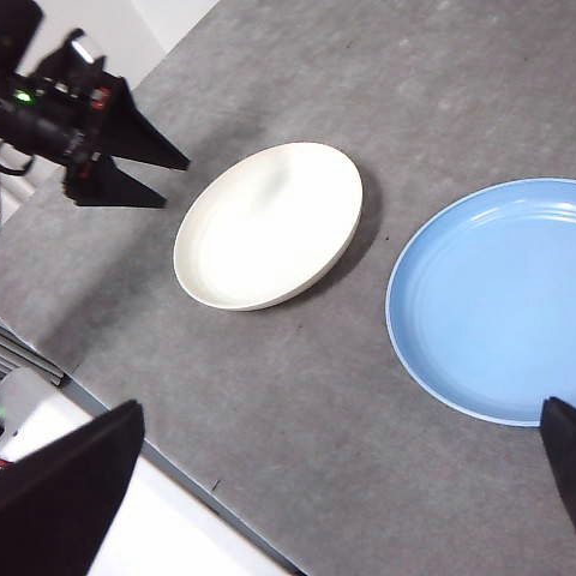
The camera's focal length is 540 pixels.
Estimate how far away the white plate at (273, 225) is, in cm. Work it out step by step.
True size ≈ 19.4 cm
Opposite edges: (196, 299), (341, 154)
Size in the image = √((341 - 196)² + (299 - 154)²) = 205 px
Distance from the camera = focal length × true size / size in the image = 540 × 19.4 / 205 = 51.1 cm
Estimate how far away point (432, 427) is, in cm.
37.5
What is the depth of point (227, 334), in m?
0.492
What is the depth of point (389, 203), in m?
0.502
